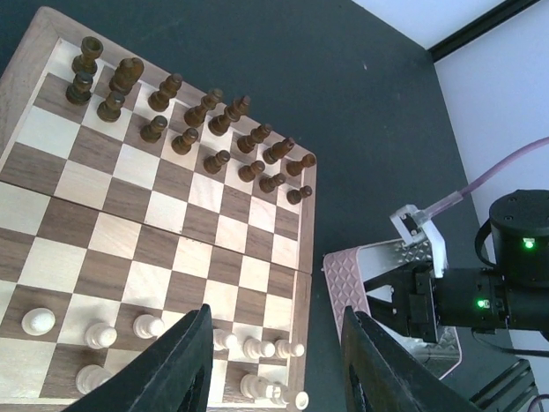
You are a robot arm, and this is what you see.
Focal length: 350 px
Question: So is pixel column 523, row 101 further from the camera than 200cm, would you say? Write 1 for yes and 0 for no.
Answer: 0

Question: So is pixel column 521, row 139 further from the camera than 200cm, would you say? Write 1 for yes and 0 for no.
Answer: 0

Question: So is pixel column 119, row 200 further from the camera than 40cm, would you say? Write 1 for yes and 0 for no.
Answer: 0

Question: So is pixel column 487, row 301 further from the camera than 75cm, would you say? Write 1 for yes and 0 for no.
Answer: 0

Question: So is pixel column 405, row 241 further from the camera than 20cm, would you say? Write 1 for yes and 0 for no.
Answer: 1

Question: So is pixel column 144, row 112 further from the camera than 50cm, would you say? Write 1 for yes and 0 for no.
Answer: 0

